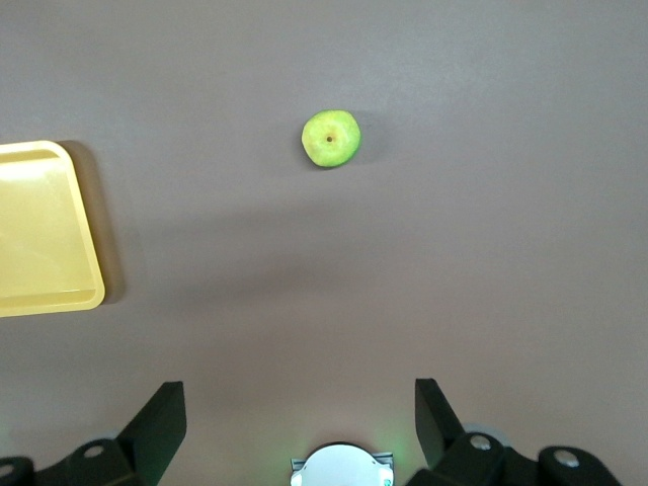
I'm trying to figure out if the tray at pixel (51, 273) or the round green apple at pixel (331, 137) is closer to the camera. Which? Answer: The round green apple
Could you tell me the width of the round green apple at pixel (331, 137)? Give it in cm. Answer: 7.5 cm
